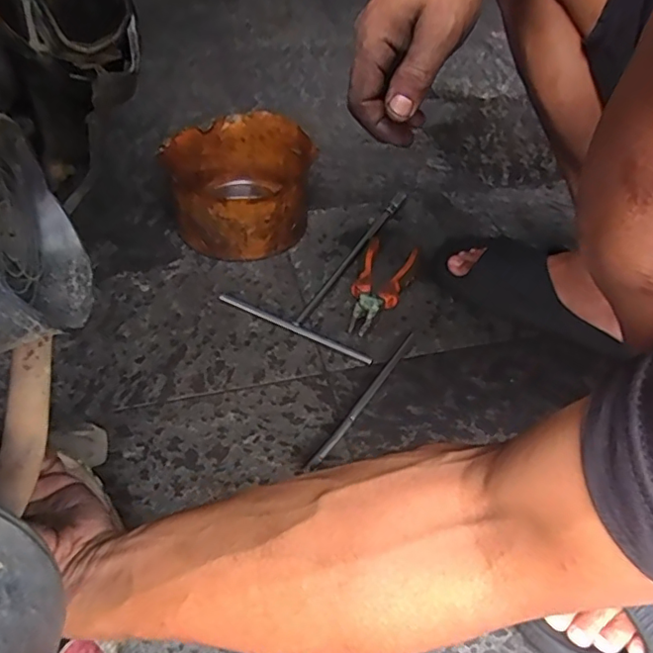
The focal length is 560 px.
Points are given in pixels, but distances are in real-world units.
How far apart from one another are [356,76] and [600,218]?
22.5 centimetres

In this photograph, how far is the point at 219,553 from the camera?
28.4 centimetres

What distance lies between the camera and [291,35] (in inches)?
47.32

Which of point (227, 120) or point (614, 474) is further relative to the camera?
point (227, 120)

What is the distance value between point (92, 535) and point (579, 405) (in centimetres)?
28.1

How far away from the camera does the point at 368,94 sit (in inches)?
14.80

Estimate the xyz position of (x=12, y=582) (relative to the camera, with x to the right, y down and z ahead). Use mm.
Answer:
(-107, 87, 190)

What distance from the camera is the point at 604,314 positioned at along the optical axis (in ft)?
1.919

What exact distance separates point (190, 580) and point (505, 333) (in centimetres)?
45.4

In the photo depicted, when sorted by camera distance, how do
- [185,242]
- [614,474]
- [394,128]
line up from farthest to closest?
[185,242], [394,128], [614,474]

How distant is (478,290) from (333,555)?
451mm

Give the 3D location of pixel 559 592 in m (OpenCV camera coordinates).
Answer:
(0.090, 0.102, 0.215)

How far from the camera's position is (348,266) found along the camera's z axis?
0.696 meters

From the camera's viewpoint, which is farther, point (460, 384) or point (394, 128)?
point (460, 384)

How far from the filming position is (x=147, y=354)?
59.7 centimetres

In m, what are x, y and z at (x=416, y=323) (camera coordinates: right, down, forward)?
(0.102, -0.004, 0.637)

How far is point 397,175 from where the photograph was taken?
0.843 meters

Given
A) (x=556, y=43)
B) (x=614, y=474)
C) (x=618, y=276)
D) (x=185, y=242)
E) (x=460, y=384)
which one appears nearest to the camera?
(x=614, y=474)

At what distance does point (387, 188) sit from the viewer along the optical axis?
2.707 feet

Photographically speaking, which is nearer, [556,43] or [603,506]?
[603,506]

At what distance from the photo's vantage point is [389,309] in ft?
2.123

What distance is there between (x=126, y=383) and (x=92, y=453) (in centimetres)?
8.8

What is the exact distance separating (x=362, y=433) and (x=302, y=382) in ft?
0.285
